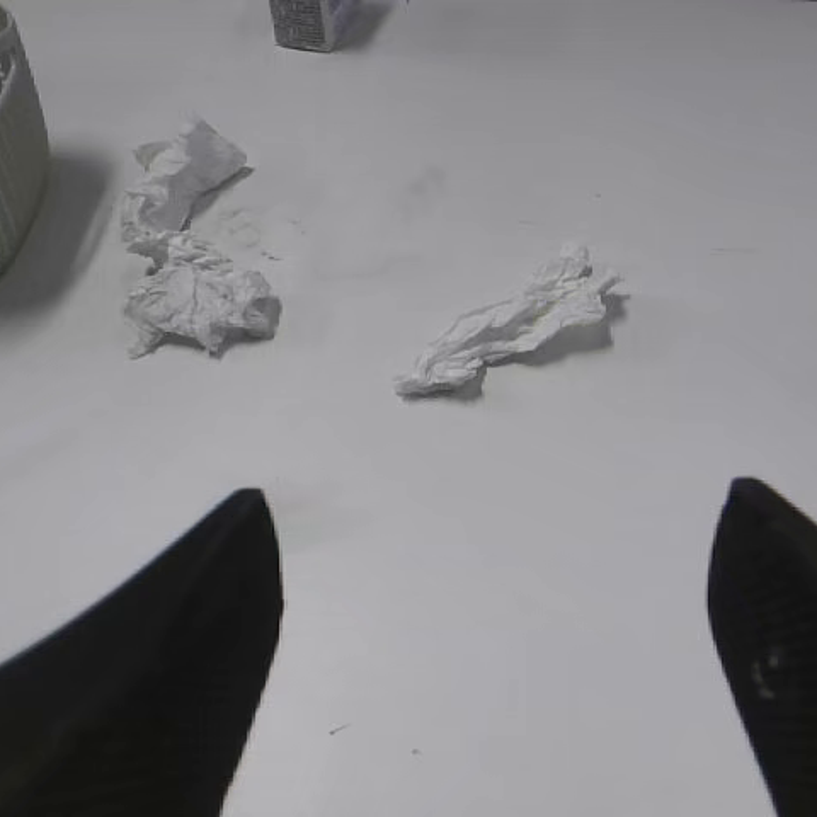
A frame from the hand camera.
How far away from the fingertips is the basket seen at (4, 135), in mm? 396
